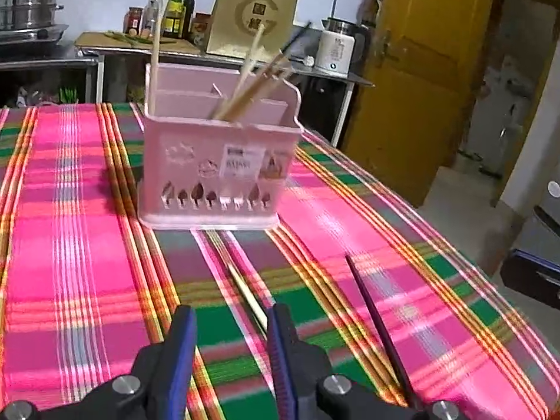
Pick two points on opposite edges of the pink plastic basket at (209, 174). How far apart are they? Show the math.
Real span ~ 13.7 cm
Opposite edges: (143, 145), (294, 156)
Apparent span = sqrt((294 - 143)**2 + (156 - 145)**2) = 151 px
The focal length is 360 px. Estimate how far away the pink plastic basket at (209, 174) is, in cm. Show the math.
Depth = focal length * real span / apparent span = 360 * 13.7 / 151 = 32.7 cm
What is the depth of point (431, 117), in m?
1.71
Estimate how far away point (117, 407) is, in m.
0.07
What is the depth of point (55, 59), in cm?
97.8
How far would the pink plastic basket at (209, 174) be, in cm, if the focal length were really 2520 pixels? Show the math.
Depth = focal length * real span / apparent span = 2520 * 13.7 / 151 = 228.6 cm
